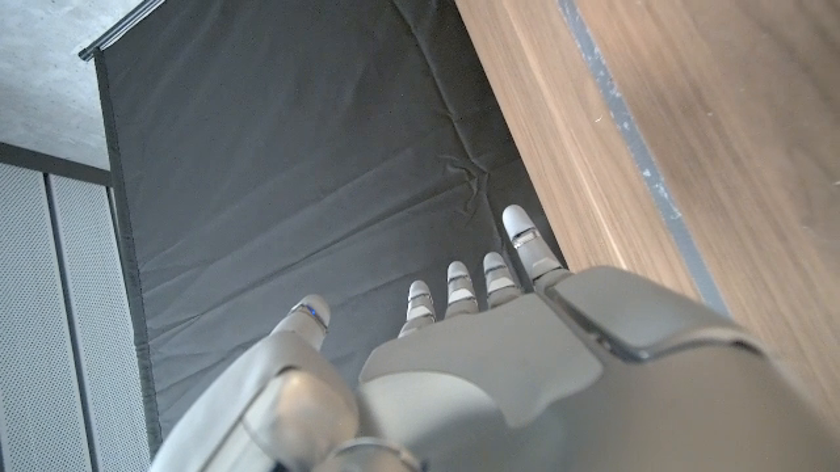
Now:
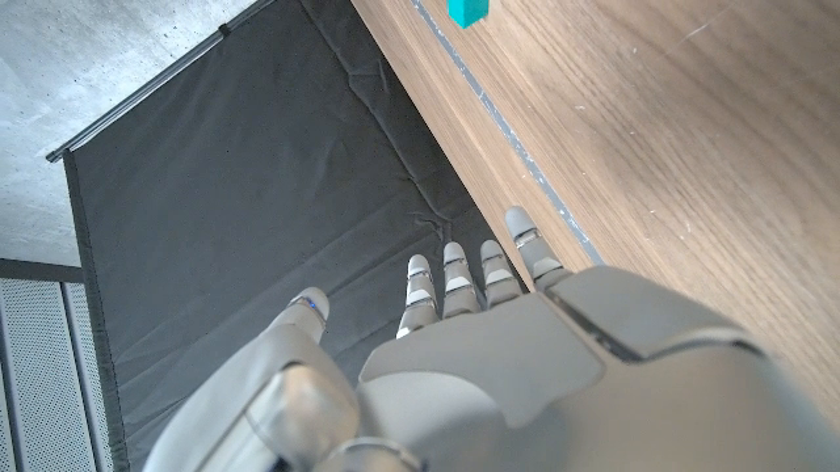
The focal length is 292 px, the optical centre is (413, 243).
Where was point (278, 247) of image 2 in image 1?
[298, 177]
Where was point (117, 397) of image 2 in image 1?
[142, 303]
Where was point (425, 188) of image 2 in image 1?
[464, 130]
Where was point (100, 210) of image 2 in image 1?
[128, 116]
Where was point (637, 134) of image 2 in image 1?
out of view
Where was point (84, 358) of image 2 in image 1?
hidden
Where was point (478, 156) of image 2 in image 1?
[537, 92]
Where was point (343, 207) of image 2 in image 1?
[369, 142]
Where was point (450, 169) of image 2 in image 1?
[497, 111]
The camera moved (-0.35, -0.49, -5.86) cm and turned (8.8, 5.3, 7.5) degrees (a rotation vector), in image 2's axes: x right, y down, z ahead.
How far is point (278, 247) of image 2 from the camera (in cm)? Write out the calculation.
In image 1: (298, 177)
Lens distortion: small
Without the rotation = (298, 177) rotated by (-8.8, -5.3, -7.5) degrees = (263, 239)
Disparity in x = 263 - 278 = -15 px
Pixels from centre = 263 - 413 = -150 px
Depth = (focal length · move right - pixels from centre · move ahead) / disparity = (292 · (-0.35) - (-150) · (-5.86)) / (-15) = (-102.2 - 879) / (-15) = -981.2 / (-15) = 65.4 cm
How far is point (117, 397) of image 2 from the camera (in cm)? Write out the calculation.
In image 1: (142, 303)
Lens distortion: small, but non-square pixels can throw off triangulation
Depth ≈ 62.2 cm
